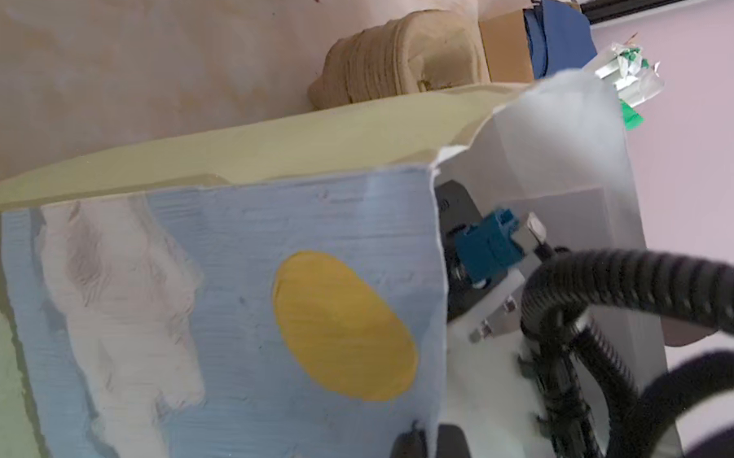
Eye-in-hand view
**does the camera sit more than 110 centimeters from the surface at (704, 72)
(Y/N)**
N

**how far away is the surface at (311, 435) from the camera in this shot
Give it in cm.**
10.6 centimeters

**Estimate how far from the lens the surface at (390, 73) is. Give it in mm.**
338 millimeters

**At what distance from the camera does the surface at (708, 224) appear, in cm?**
76.4 centimeters

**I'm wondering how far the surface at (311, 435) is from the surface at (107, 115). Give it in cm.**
26.7 centimeters

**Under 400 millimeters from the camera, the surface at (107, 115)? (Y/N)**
Y

